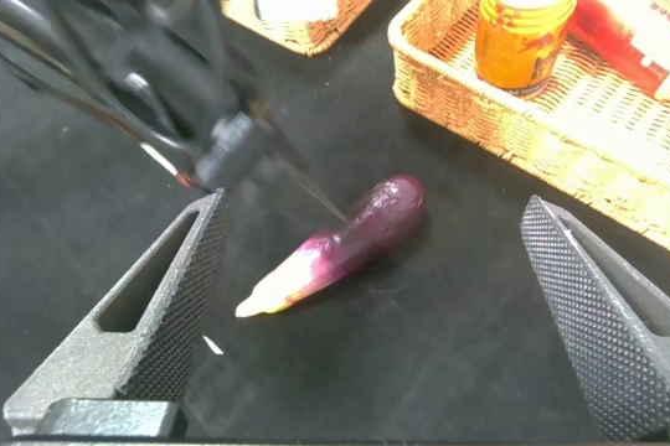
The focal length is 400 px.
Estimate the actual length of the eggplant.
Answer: I'd guess 155mm.
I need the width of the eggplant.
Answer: My estimate is 36mm.
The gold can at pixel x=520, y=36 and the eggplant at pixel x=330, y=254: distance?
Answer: The distance is about 207mm.
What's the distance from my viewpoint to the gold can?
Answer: Approximately 285mm.
